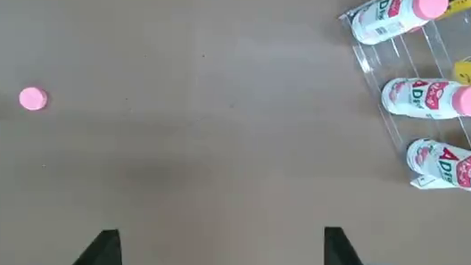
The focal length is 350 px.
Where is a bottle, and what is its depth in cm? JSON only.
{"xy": [433, 159], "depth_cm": 56.9}
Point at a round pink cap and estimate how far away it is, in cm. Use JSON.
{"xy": [431, 3], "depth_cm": 43.2}
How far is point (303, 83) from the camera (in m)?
0.626
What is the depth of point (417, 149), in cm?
61.7
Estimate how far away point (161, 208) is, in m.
0.623
